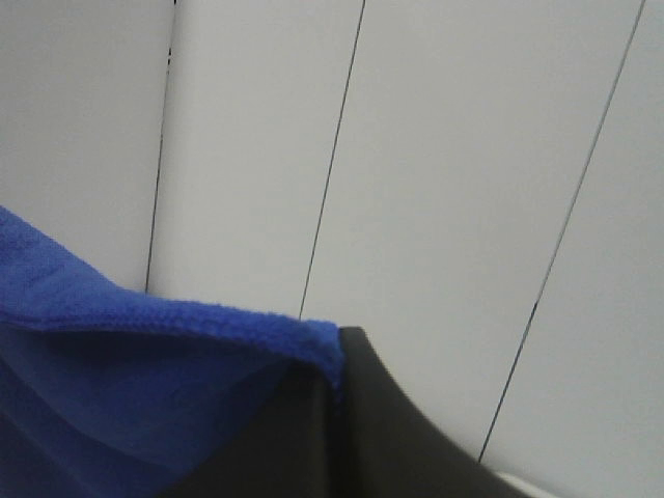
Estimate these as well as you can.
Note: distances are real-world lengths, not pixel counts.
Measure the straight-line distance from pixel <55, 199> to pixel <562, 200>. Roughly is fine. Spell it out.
seventy-seven centimetres
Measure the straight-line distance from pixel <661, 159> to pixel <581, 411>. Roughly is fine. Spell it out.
thirty-one centimetres
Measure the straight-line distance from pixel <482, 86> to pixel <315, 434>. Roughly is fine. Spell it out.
sixty centimetres
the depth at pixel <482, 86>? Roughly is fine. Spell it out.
sixty-one centimetres
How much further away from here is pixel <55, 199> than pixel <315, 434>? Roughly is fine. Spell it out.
seventy-nine centimetres
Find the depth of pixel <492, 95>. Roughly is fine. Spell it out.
sixty-one centimetres
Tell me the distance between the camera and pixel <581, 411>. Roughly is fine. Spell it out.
sixty-four centimetres
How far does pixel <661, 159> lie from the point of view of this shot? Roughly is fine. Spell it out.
fifty-four centimetres
